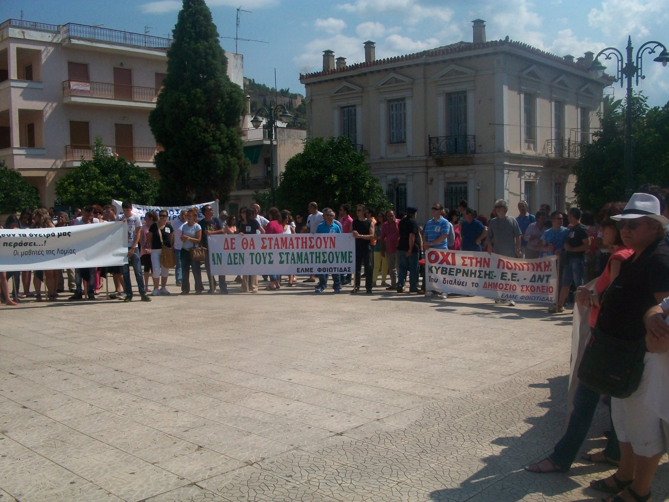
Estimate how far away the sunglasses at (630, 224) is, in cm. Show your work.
Edge pixels: (616, 225), (639, 223)
Actual size ≈ 12.9 cm
Size in the image = √((639 − 616)² + (225 − 223)²) = 23 px
Focal length ≈ 660 px
Depth = focal length × actual size / size in the image = 660 × 12.9 / 23 = 370.2 cm
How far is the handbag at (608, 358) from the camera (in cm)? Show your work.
Edge pixels: (618, 337), (605, 395)
Actual size ≈ 31.4 cm
Size in the image = √((618 − 605)² + (395 − 337)²) = 59 px
Depth = focal length × actual size / size in the image = 660 × 31.4 / 59 = 351.3 cm
